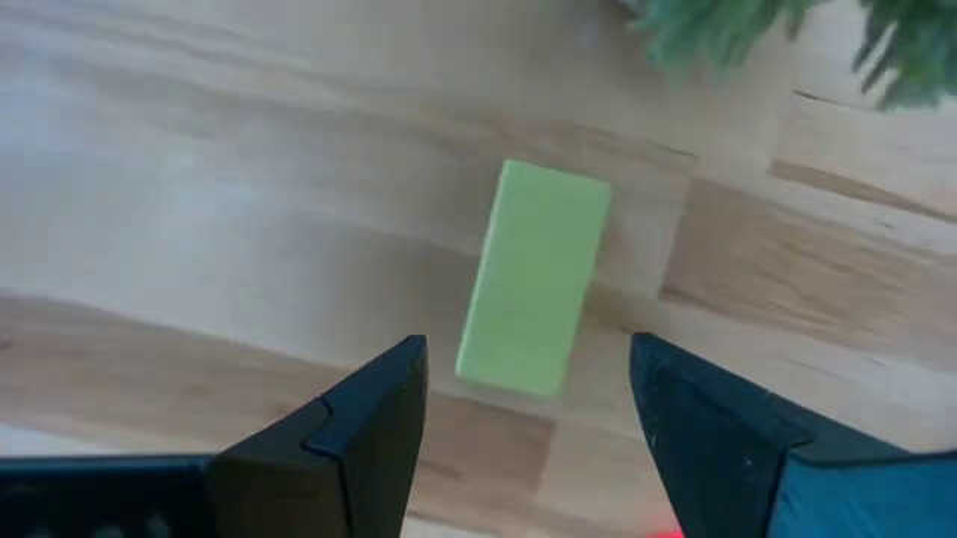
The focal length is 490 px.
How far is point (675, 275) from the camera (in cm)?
14.5
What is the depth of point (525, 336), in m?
0.133
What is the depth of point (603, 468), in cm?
15.3
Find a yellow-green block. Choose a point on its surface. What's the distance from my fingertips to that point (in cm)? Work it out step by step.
Where the fingertips would meet: at (535, 352), depth ≈ 10.9 cm
Yellow-green block: at (549, 211), depth ≈ 12.9 cm
Ahead = object depth − fingertip depth = 12.9 − 10.9 = 2.0 cm
Right of the fingertips ≈ 0.6 cm
Down from the fingertips ≈ -3.4 cm
Distance = √(ahead² + right² + down²) = √(2.0² + 0.6² + (-3.4)²) = 4.0 cm
